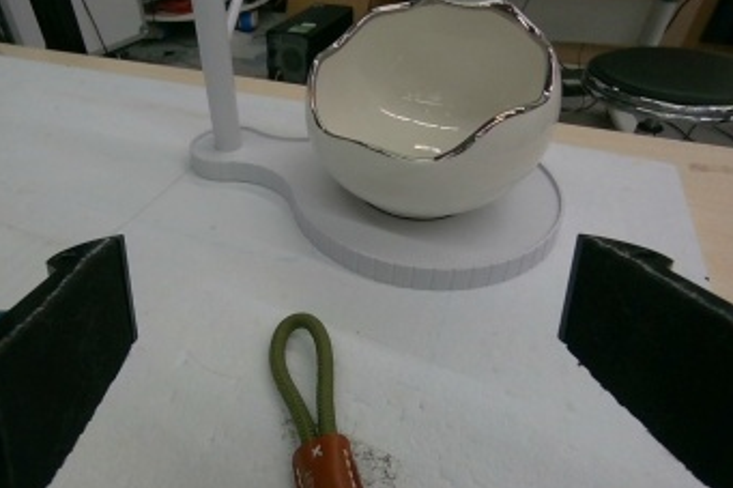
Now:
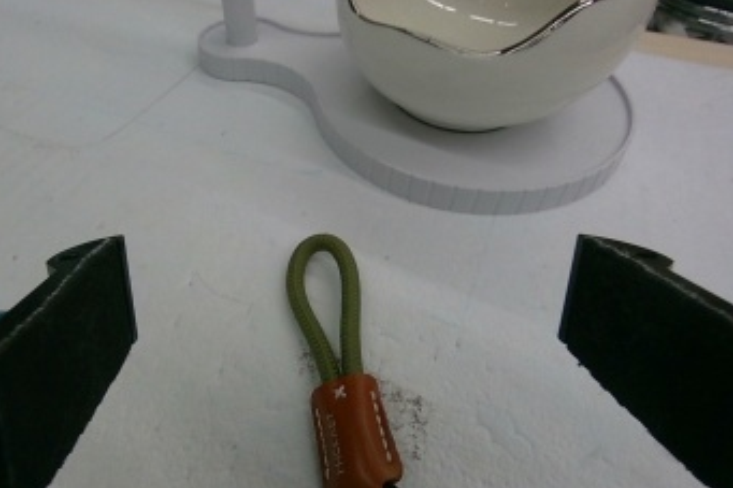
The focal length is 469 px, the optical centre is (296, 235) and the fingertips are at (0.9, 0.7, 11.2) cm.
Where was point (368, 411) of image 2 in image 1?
[341, 467]
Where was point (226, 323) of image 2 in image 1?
[216, 396]
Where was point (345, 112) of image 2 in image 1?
[317, 206]
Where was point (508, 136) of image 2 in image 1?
[457, 222]
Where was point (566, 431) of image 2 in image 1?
[518, 479]
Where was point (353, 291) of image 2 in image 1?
[327, 362]
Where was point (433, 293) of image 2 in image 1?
[398, 361]
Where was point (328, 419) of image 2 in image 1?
[307, 477]
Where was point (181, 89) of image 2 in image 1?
[175, 189]
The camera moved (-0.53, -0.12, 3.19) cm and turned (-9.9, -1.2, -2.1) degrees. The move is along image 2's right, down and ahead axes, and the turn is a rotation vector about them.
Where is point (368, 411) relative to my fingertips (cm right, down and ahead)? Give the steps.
In image 1: (341, 467)
Lens distortion: small
With the camera's turn undone = (341, 467) rotated by (9.9, 1.2, 2.1) degrees = (341, 375)
Parallax in y = 375 - 411 = -36 px
Pixels from centre = 375 - 235 = 140 px
Depth = (focal length * move down - pixels from centre * move ahead) / parallax = (469 * (-0.12) - 140 * 3.19) / (-36) = (-56.28 - 446.6) / (-36) = -502.88 / (-36) = 14.0 cm
Right of the camera = (x - centre x) * depth / focal length = (368 - 296) * 14.0 / 469 = 2.1 cm
Down from the camera = (y - centre y) * depth / focal length = (411 - 235) * 14.0 / 469 = 5.3 cm
Offset = (right, down, depth) - fingertips = (2.1, 5.3, 14.0) - (0.9, 0.7, 11.2) = (1.2, 4.6, 2.8) cm
Between the fingers? no
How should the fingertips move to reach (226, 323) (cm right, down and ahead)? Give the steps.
In image 1: (216, 396)
Lens distortion: small
With the camera's turn undone = (216, 396) rotated by (9.9, 1.2, 2.1) degrees = (225, 307)
Parallax in y = 307 - 323 = -16 px
Pixels from centre = 307 - 235 = 72 px
Depth = (focal length * move down - pixels from centre * move ahead) / parallax = (469 * (-0.12) - 72 * 3.19) / (-16) = (-56.28 - 229.68) / (-16) = -285.96 / (-16) = 17.9 cm
Right of the camera = (x - centre x) * depth / focal length = (226 - 296) * 17.9 / 469 = -2.7 cm
Down from the camera = (y - centre y) * depth / focal length = (323 - 235) * 17.9 / 469 = 3.4 cm
Offset = (right, down, depth) - fingertips = (-2.7, 3.4, 17.9) - (0.9, 0.7, 11.2) = (-3.6, 2.7, 6.7) cm
Between the fingers? no
